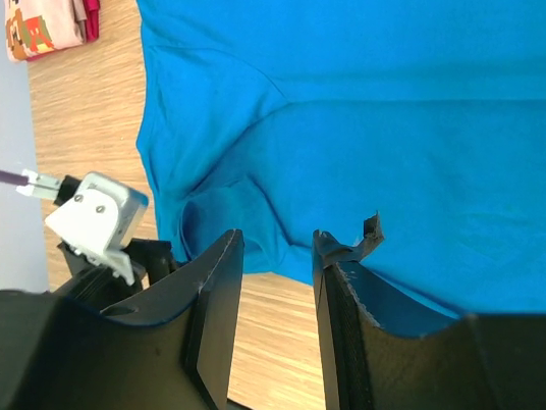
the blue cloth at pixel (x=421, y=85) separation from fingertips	0.183 m
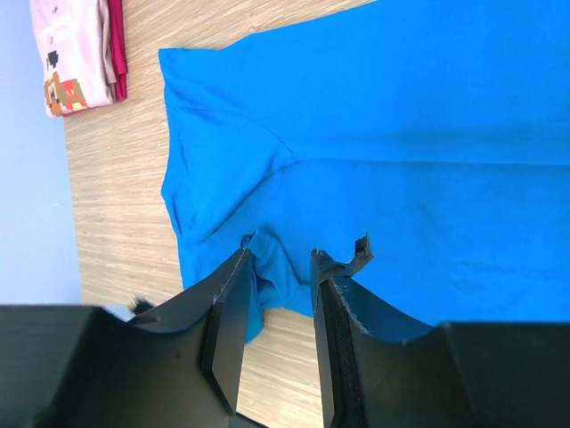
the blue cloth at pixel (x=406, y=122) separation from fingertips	0.184 m
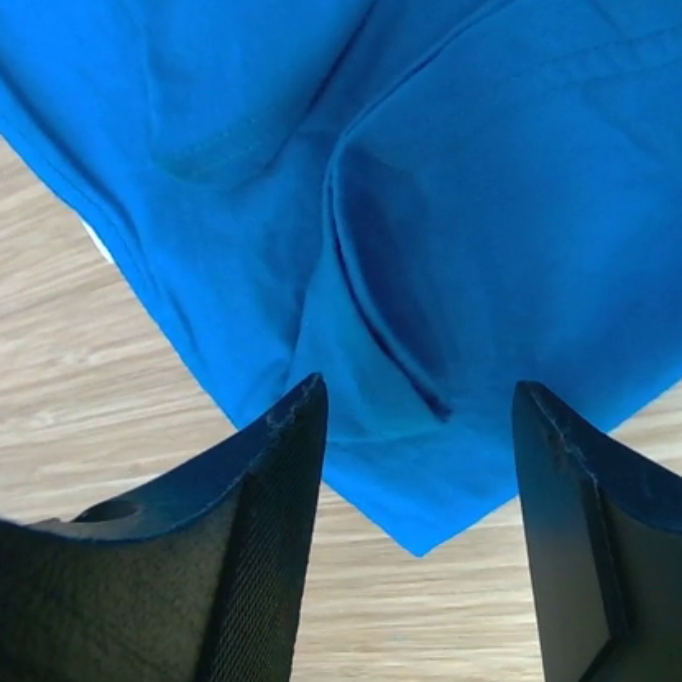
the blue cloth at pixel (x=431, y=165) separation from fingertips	0.052 m
